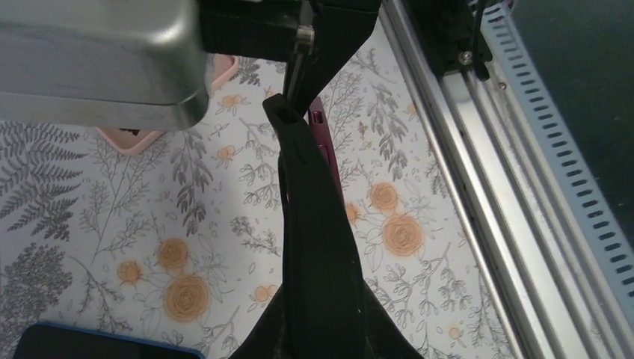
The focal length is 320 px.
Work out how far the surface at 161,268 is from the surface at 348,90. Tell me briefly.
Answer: It's about 25.2 centimetres.
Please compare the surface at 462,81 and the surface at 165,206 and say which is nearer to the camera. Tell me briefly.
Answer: The surface at 165,206, by the look of it.
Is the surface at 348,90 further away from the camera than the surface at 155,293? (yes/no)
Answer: yes
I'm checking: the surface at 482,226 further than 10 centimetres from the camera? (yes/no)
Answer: yes
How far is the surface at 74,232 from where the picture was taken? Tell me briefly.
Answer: I'd say 29.0 centimetres.
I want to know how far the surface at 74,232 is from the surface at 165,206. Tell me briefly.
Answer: Somewhere around 8.2 centimetres.
